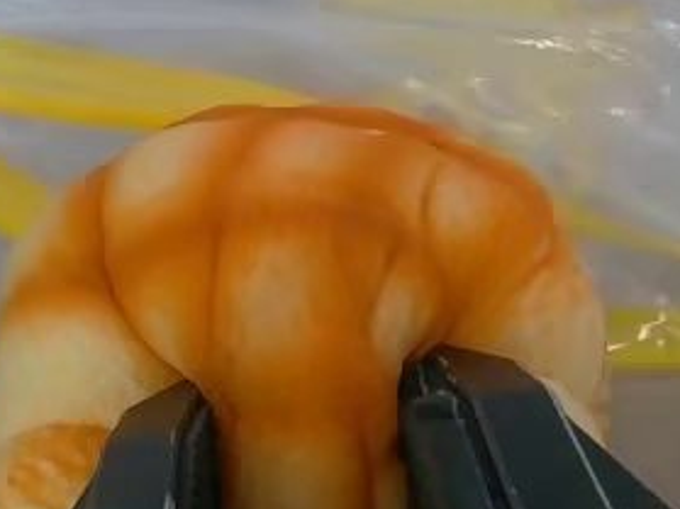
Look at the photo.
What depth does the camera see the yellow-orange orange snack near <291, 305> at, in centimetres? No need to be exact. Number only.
8
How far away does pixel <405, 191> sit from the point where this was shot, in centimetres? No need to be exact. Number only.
9
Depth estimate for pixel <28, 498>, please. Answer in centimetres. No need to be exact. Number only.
9
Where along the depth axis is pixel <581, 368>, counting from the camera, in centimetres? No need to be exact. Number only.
10
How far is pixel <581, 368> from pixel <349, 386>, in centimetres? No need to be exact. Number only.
3
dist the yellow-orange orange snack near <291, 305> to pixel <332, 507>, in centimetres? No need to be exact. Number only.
2
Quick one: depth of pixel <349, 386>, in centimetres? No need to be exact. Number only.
8
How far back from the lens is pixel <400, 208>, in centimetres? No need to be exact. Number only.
9
